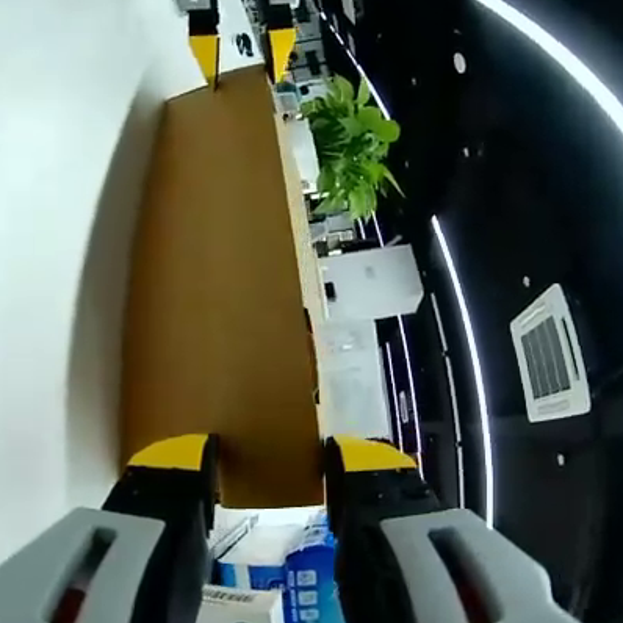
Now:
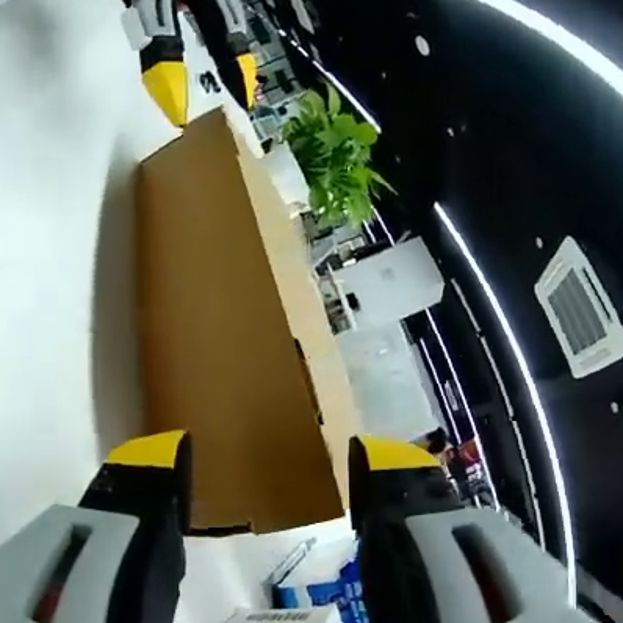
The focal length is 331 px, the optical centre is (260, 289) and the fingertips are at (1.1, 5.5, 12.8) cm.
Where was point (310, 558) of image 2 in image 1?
[252, 536]
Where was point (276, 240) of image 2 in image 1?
[297, 216]
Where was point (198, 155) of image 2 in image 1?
[229, 108]
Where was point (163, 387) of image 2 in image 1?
[147, 355]
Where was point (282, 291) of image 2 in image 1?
[301, 271]
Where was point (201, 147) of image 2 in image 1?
[233, 101]
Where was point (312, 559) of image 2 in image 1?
[254, 538]
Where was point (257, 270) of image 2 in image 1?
[282, 244]
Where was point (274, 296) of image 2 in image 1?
[294, 274]
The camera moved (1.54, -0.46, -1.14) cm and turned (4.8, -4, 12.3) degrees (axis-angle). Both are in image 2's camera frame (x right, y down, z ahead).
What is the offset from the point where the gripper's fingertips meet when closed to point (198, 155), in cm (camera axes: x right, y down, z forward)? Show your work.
Match in image 1: (229, 108)
Lens distortion: too large to triangulate
Depth ≈ 23.4 cm
Right of the camera ≈ -4.8 cm
Down from the camera ≈ -10.2 cm
Offset = (right, down, depth) - fingertips = (-4.8, -10.2, 23.4) - (1.1, 5.5, 12.8) = (-5.9, -15.7, 10.6) cm
If I closed now, would that point be between the fingertips? no
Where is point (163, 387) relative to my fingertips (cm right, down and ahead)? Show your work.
Match in image 1: (147, 355)
Lens distortion: too large to triangulate
Depth ≈ 16.8 cm
Right of the camera ≈ -5.2 cm
Down from the camera ≈ 5.3 cm
Offset = (right, down, depth) - fingertips = (-5.2, 5.3, 16.8) - (1.1, 5.5, 12.8) = (-6.3, -0.2, 4.0) cm
If I closed now, would that point be between the fingertips? no
